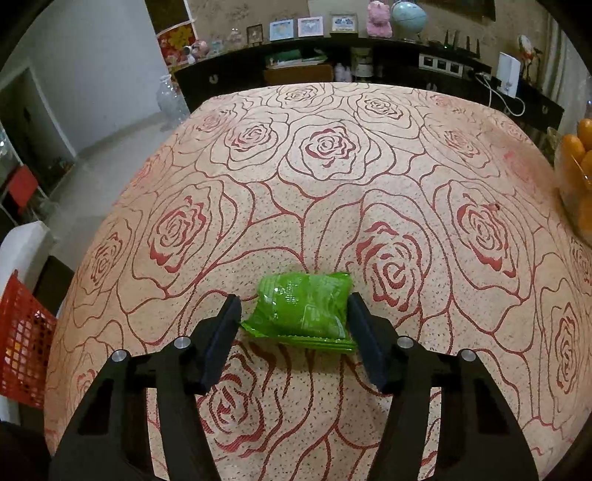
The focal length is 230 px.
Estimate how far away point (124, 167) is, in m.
1.254
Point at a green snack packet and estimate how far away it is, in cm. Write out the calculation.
Position in the image: (303, 307)
Opposite edges: (253, 313), (346, 312)
Span in pixels = √((346 - 253)² + (313 - 312)²) = 93 px
Actual span ≈ 4.5 cm
Distance from the camera = focal length · actual span / span in pixels = 230 · 4.5 / 93 = 11.1 cm
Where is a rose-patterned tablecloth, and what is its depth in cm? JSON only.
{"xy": [333, 167], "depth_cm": 19.6}
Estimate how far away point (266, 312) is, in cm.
10.4
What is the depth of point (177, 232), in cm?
17.7
